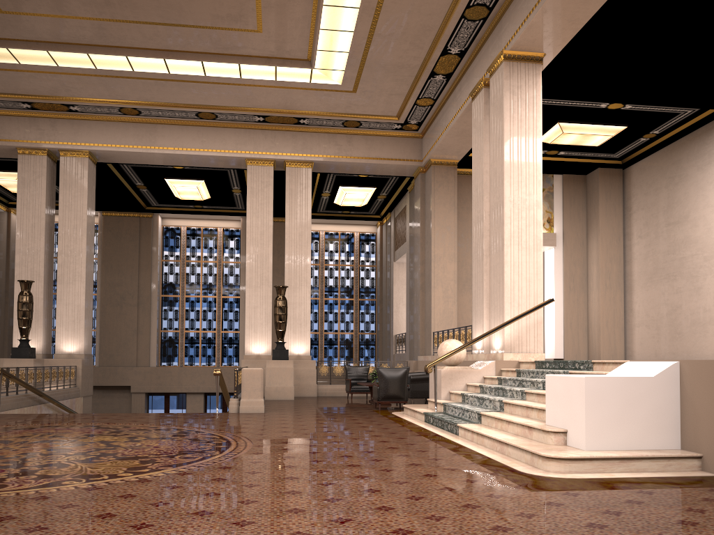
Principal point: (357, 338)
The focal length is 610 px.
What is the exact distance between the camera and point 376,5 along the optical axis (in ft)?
36.0

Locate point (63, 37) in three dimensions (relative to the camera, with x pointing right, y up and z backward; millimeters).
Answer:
(-5921, 6064, -12376)

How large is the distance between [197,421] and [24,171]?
1030cm

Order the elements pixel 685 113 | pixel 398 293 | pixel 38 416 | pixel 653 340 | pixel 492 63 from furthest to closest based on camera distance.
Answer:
pixel 398 293 → pixel 653 340 → pixel 685 113 → pixel 492 63 → pixel 38 416

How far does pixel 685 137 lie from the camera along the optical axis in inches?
575

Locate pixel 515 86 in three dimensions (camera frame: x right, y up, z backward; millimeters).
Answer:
(2764, 4394, -10706)

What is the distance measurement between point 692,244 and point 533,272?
6118 mm

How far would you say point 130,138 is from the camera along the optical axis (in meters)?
15.9

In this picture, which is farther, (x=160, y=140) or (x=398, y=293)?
(x=398, y=293)

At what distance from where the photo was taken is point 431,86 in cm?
1404

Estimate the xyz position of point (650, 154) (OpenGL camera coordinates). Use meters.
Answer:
(7.60, 4.76, -15.91)

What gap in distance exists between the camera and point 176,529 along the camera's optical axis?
3.41 meters

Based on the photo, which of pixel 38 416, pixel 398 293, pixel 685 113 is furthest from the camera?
pixel 398 293

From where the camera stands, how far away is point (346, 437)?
7599 millimetres

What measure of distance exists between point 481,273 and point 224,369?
13.1 metres

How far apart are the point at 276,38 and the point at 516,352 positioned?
7.87 metres

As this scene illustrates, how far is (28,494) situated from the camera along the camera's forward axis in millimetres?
4249

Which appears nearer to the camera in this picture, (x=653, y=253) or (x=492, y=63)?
(x=492, y=63)

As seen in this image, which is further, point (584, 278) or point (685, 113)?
point (584, 278)

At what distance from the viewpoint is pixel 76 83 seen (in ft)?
46.6

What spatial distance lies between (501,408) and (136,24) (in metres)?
10.1

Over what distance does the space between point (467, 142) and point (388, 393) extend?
23.3 feet

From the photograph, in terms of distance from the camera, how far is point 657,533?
3.38 metres
